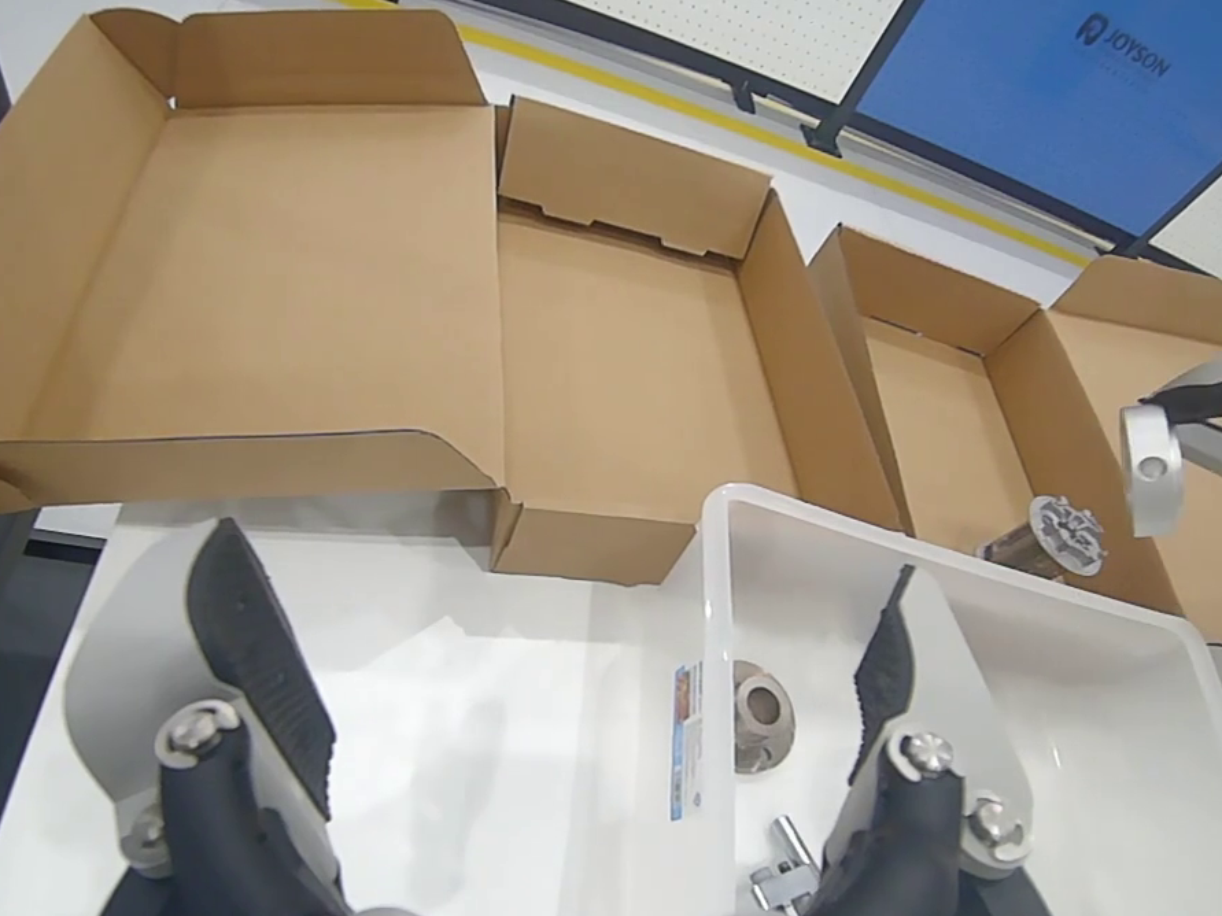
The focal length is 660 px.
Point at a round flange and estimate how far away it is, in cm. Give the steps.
Location: (765, 715)
Edges: (764, 671), (764, 772)
Size in pixels = 772 - 671 = 101 px
Actual size ≈ 5.0 cm
Depth = focal length * actual size / size in pixels = 660 * 5.0 / 101 = 32.7 cm
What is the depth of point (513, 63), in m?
1.729
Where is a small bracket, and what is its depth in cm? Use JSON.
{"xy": [787, 860], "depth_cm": 30.8}
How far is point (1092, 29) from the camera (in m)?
1.789
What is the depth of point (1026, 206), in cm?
229.9
